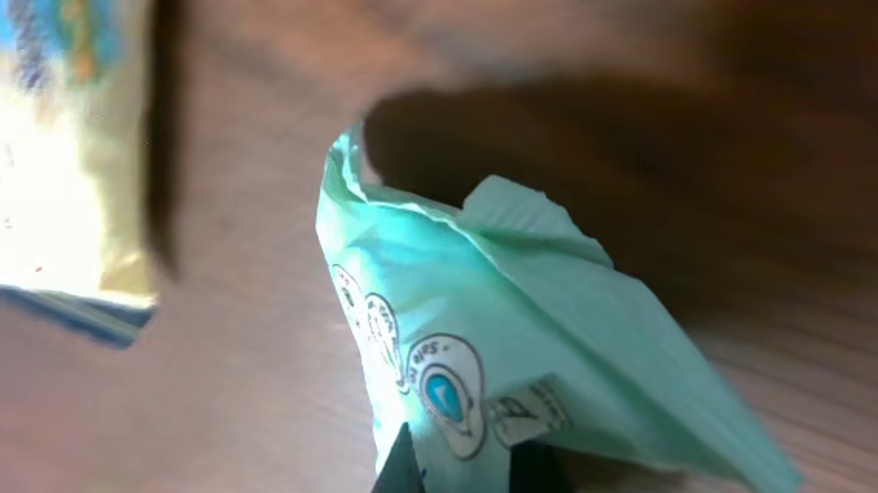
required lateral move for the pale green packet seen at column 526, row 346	right
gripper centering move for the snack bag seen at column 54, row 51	left: 0.068m; up: 0.071m
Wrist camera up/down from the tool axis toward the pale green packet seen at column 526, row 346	up
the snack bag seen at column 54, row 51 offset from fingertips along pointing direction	0.020m
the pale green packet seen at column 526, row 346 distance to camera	0.068m
